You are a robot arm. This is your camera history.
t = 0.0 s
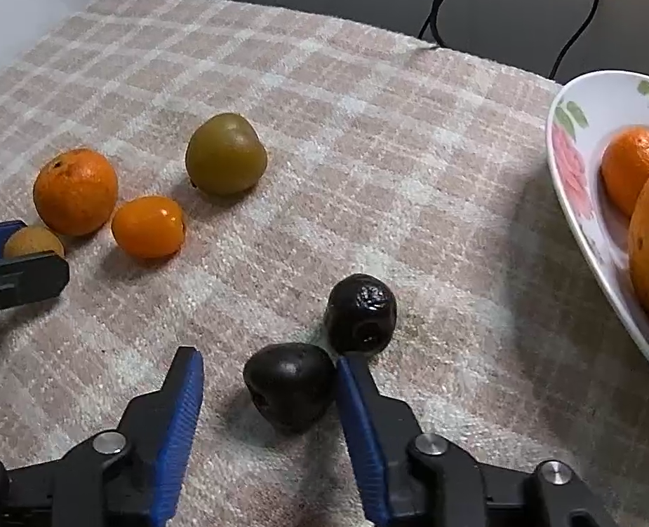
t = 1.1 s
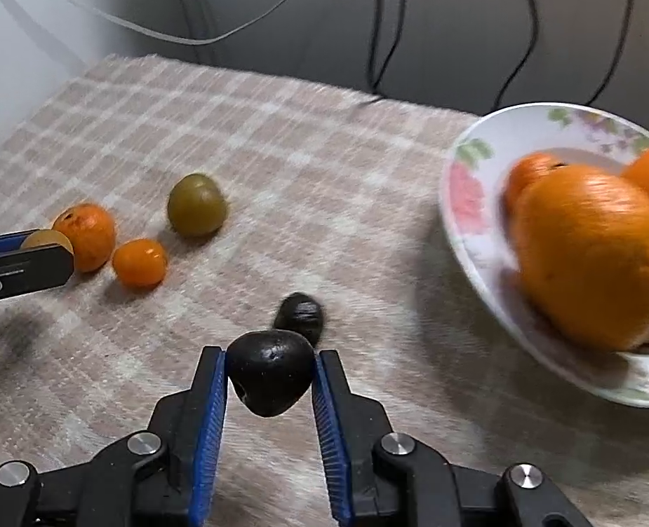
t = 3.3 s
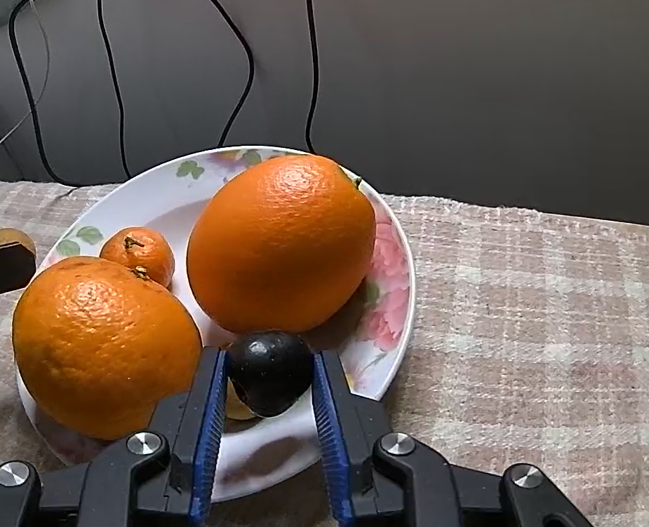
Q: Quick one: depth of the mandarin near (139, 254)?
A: Approximately 180 millimeters.
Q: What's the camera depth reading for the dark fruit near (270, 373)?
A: Approximately 111 millimeters.
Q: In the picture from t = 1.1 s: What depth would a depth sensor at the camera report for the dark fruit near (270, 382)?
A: Approximately 112 millimeters.
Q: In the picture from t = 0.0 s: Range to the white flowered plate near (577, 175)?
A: Approximately 141 millimeters.
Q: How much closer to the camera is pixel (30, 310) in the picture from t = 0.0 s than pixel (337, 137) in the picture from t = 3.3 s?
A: 227 millimeters.
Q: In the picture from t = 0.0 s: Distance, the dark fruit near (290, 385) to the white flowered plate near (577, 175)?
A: Approximately 127 millimeters.
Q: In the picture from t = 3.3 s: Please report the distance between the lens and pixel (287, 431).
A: Approximately 137 millimeters.
